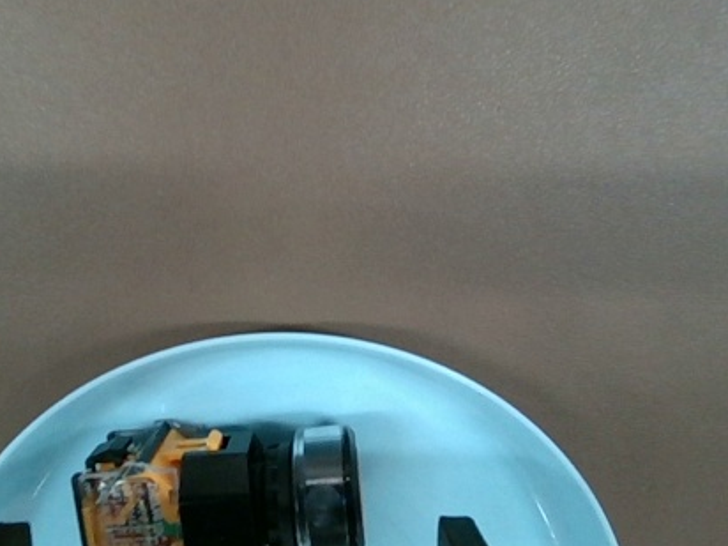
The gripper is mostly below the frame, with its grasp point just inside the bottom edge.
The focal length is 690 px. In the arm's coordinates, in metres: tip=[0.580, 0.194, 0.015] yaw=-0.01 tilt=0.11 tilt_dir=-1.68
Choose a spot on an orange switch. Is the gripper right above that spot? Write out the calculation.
Orange switch: at (216, 513)
Spot straight below the gripper: (239, 533)
Gap right in the image ≈ -0.004 m
Gap up in the image ≈ 0.010 m
Image right, in the arm's axes = (cos(yaw), sin(yaw)) = (cos(-0.01), sin(-0.01)) = (1.000, -0.010)
Image up, in the arm's axes = (-sin(yaw), cos(yaw)) = (0.010, 1.000)
Move = gap right · image right + gap up · image up = -0.004 · (1.000, -0.010) + 0.010 · (0.010, 1.000) = (-0.004, 0.010) m
Target = tip + move = (0.580, 0.194) + (-0.004, 0.010) = (0.576, 0.204) m
Distance to move = √((-0.004)² + 0.010²) = 0.011 m
Lined up (within 0.02 m)? 0.011 < 0.02, so yes
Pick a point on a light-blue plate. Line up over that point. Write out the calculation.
Light-blue plate: at (472, 435)
Spot straight below the gripper: (239, 533)
Gap right in the image ≈ 0.060 m
Gap up in the image ≈ 0.016 m
Image right, in the arm's axes = (cos(yaw), sin(yaw)) = (cos(-0.01), sin(-0.01)) = (1.000, -0.010)
Image up, in the arm's axes = (-sin(yaw), cos(yaw)) = (0.010, 1.000)
Move = gap right · image right + gap up · image up = 0.060 · (1.000, -0.010) + 0.016 · (0.010, 1.000) = (0.060, 0.015) m
Target = tip + move = (0.580, 0.194) + (0.060, 0.015) = (0.640, 0.209) m
Distance to move = √(0.060² + 0.015²) = 0.062 m
Already lined up (within 0.02 m)? 0.062 ≥ 0.02, so no
